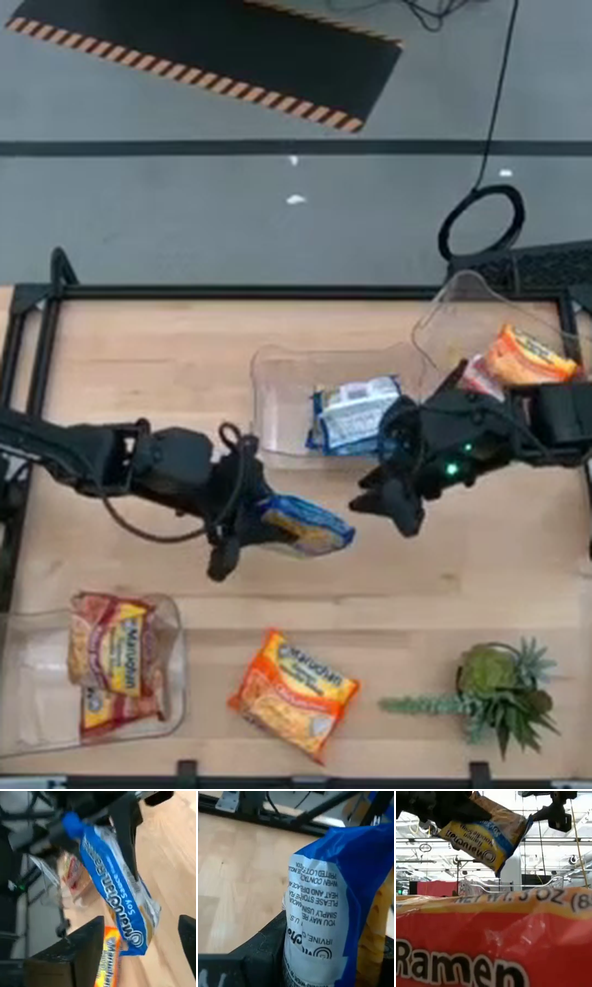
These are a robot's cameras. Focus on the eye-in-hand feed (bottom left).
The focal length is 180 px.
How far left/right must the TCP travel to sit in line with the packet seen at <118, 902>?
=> Left by 1.5 cm
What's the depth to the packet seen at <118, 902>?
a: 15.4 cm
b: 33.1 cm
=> a: 15.4 cm
